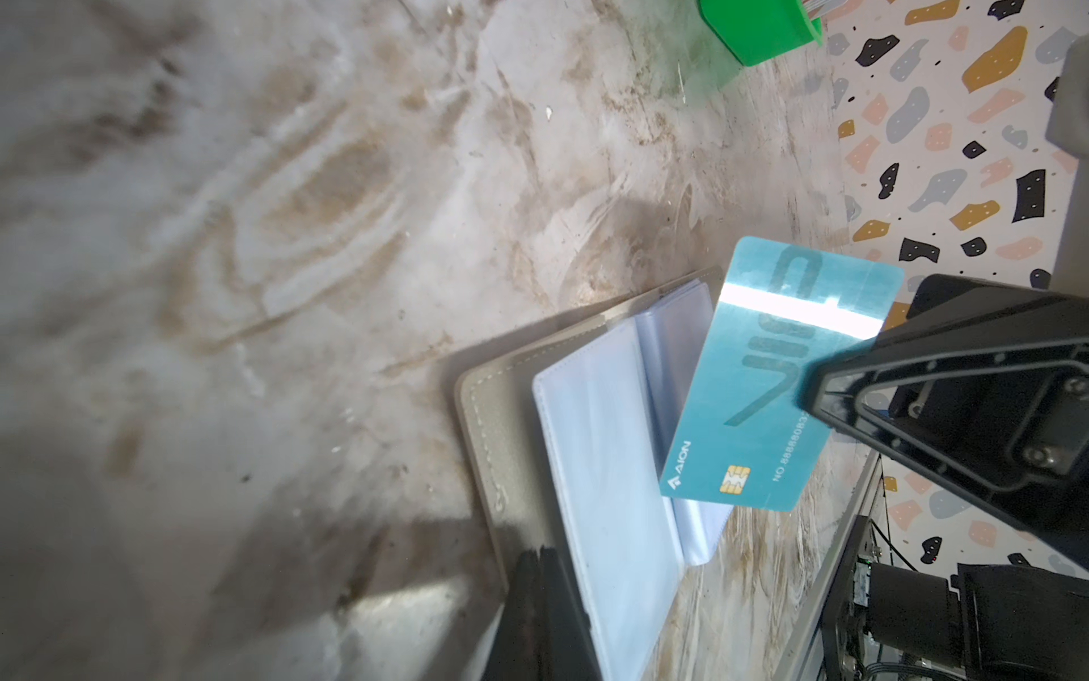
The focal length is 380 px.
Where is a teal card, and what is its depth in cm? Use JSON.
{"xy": [803, 303], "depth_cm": 11.6}
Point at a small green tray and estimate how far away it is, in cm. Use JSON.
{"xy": [762, 29], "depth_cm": 22.0}
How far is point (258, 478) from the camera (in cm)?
6.5
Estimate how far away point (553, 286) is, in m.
0.12
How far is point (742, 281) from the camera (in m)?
0.11
